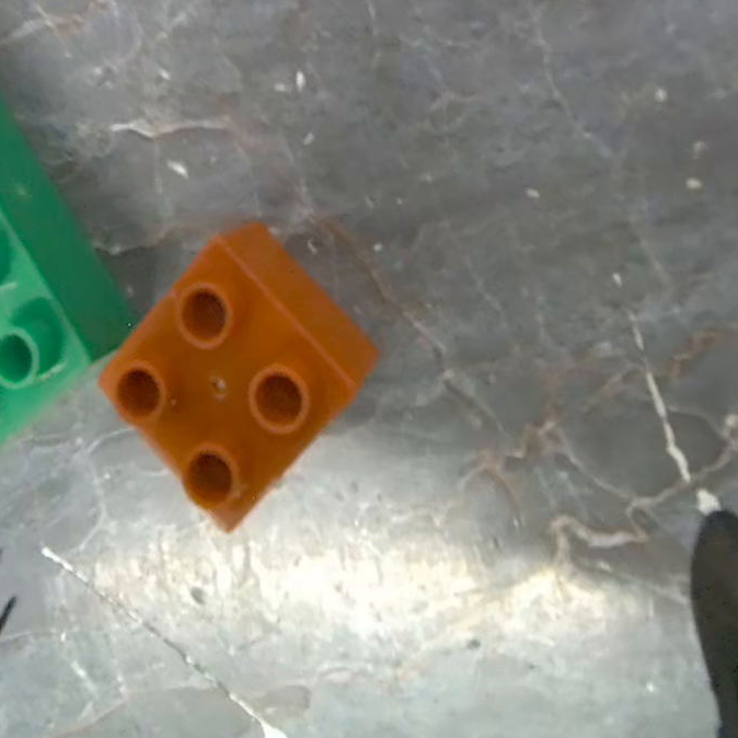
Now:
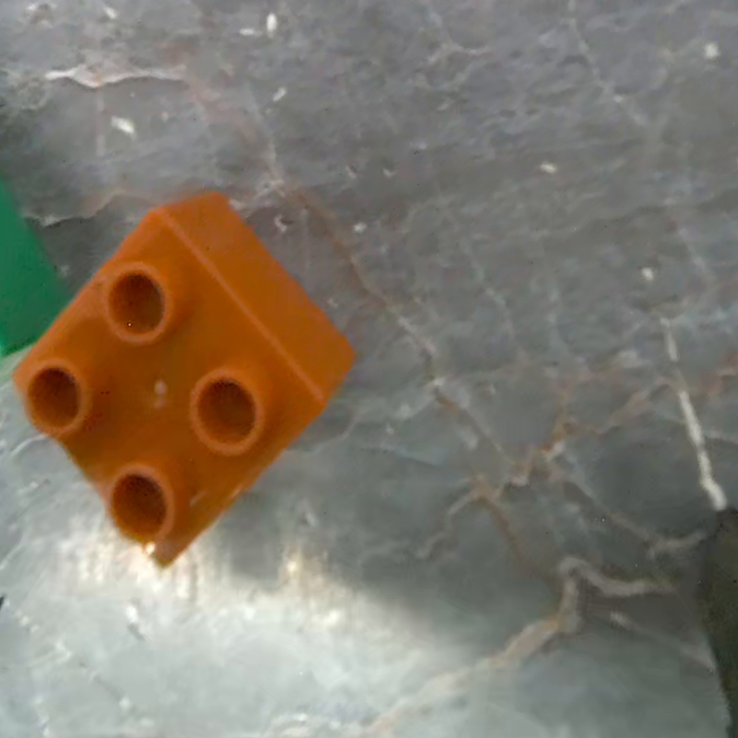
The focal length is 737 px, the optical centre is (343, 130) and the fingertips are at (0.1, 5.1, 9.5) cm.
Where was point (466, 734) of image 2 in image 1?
[480, 670]
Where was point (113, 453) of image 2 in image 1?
[187, 436]
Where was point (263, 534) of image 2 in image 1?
[305, 509]
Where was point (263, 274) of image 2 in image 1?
[301, 288]
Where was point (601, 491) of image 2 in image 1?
[586, 459]
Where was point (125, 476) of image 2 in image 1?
[197, 454]
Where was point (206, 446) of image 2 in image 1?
[263, 428]
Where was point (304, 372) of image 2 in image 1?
[340, 367]
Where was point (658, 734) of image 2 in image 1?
[639, 662]
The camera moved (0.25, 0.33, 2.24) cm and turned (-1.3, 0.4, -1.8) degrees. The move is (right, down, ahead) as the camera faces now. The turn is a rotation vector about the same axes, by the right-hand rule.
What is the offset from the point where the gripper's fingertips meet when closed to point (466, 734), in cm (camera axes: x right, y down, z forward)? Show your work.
Match in image 1: (480, 670)
Lens distortion: small
With the camera's turn undone = (480, 670) rotated by (1.3, -0.4, 1.8) degrees = (456, 648)
Disparity in y = 648 - 734 = -86 px
Pixels from centre = 648 - 130 = 518 px
Depth = (focal length * move down - pixels from centre * move ahead) / disparity = (737 * 0.33 - 518 * 2.24) / (-86) = (243.21 - 1160.32) / (-86) = -917.11 / (-86) = 10.7 cm
Right of the camera ≈ 1.8 cm
Down from the camera ≈ 8.2 cm
From the fingertips = (right, down, depth) - fingertips = (1.8, 8.2, 10.7) - (0.1, 5.1, 9.5) = (1.7, 3.1, 1.2) cm
Between the fingers? no
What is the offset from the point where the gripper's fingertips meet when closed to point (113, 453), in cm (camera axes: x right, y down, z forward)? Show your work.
Match in image 1: (187, 436)
Lens distortion: small
With the camera's turn undone = (187, 436) rotated by (1.3, -0.4, 1.8) degrees = (174, 412)
Disparity in x = 174 - 113 = 61 px
Pixels from centre = 174 - 343 = -169 px
Depth = (focal length * move right - pixels from centre * move ahead) / disparity = (737 * 0.25 - (-169) * 2.24) / 61 = (184.25 - (-378.56)) / 61 = 562.81 / 61 = 9.2 cm
Right of the camera ≈ -2.9 cm
Down from the camera ≈ 3.8 cm
From the fingertips = (right, down, depth) - fingertips = (-2.9, 3.8, 9.2) - (0.1, 5.1, 9.5) = (-3.0, -1.3, -0.3) cm
Between the fingers? maybe
